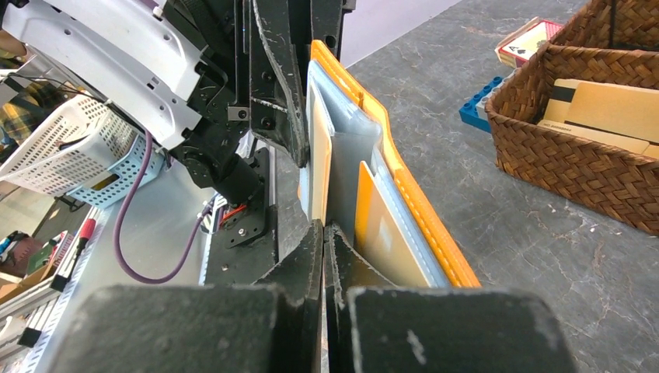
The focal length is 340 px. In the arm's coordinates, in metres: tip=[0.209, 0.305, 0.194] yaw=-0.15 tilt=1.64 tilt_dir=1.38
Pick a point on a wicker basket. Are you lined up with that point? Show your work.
Wicker basket: at (602, 176)
Going straight down, the gripper lands at: (433, 351)
Offset right in the picture ≈ 0.155 m
Offset up in the picture ≈ 0.080 m
Picture right, in the arm's axes = (cos(yaw), sin(yaw)) = (cos(-0.15), sin(-0.15)) = (0.989, -0.149)
Picture up, in the arm's axes = (-sin(yaw), cos(yaw)) = (0.149, 0.989)
Move = offset right × picture right + offset up × picture up = 0.155 × (0.989, -0.149) + 0.080 × (0.149, 0.989) = (0.165, 0.056) m
New position = tip + move = (0.209, 0.305) + (0.165, 0.056) = (0.374, 0.361) m
Length of the move = √(0.165² + 0.056²) = 0.174 m
Lined up (within 0.02 m)? 0.174 ≥ 0.02, so no
